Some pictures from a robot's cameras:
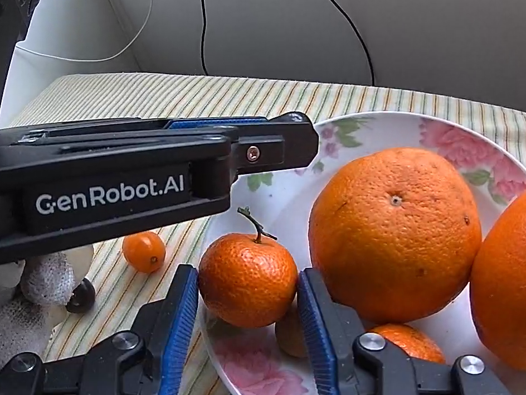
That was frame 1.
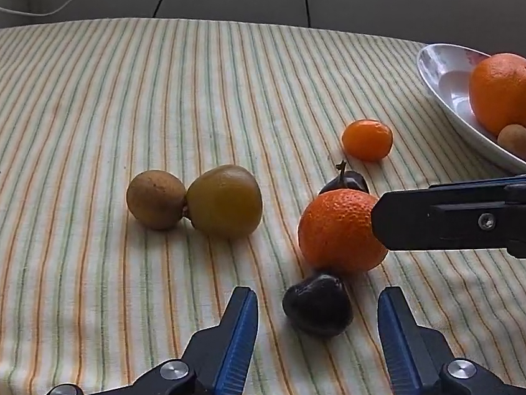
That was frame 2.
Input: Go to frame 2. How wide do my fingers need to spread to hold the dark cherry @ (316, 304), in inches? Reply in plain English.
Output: The span of the dark cherry @ (316, 304) from edge to edge is 0.9 in.
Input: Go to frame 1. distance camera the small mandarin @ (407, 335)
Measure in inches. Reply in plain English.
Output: The small mandarin @ (407, 335) sits 3.9 in from the camera.
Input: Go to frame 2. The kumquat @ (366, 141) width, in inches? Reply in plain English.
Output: To fit around the kumquat @ (366, 141), the fingers should spread 1.2 in.
